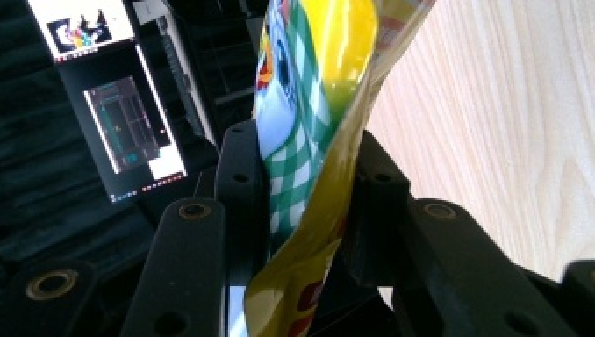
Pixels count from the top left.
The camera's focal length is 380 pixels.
What distance is the spot at (57,81) from the camera at, in mm?

1853 mm

What distance is the spot at (543,137) from the camera at, in mm?

257 mm

What distance is the spot at (136,137) from the camera at, in mm?

1650 mm

What distance is the spot at (114,158) from the camera at, in mm?

1652 mm

What distance is the spot at (360,50) from the camera at, in mm?

65 mm

What distance is the spot at (353,202) from the camera at, in mm?

88 mm

